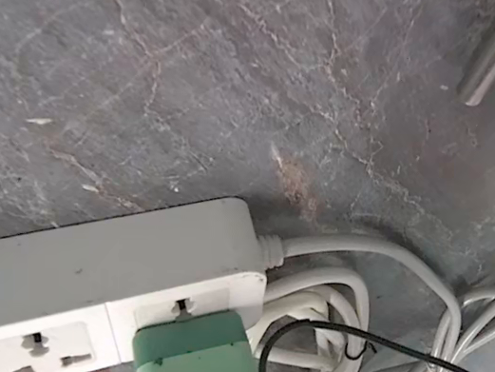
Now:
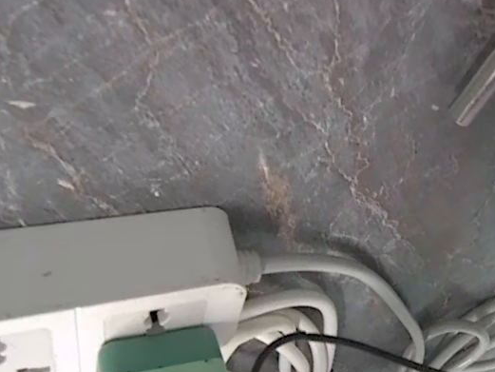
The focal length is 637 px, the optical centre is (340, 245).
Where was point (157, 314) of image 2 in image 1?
[183, 302]
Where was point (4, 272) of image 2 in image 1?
[40, 272]
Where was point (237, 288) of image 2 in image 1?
[256, 275]
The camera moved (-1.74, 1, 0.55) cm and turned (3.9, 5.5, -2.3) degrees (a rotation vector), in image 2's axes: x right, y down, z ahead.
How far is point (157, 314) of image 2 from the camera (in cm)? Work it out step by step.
Match in image 1: (183, 302)
Lens distortion: small
With the camera's turn undone = (183, 302) rotated by (-3.9, -5.5, 2.3) degrees = (112, 341)
Shift in x = 112 - 157 = -45 px
Pixels from centre = 112 - 340 = -228 px
Depth = (focal length * move right - pixels from centre * move ahead) / shift = (637 * (-1.74) - (-228) * 0.55) / (-45) = (-1108.38 - (-125.4)) / (-45) = -982.98 / (-45) = 21.8 cm
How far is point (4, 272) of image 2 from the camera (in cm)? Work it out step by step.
Match in image 1: (40, 272)
Lens distortion: small
With the camera's turn undone = (40, 272) rotated by (-3.9, -5.5, 2.3) degrees = (-42, 304)
Shift in x = -42 - 4 = -46 px
Pixels from centre = -42 - 340 = -382 px
Depth = (focal length * move right - pixels from centre * move ahead) / shift = (637 * (-1.74) - (-382) * 0.55) / (-46) = (-1108.38 - (-210.1)) / (-46) = -898.28 / (-46) = 19.5 cm
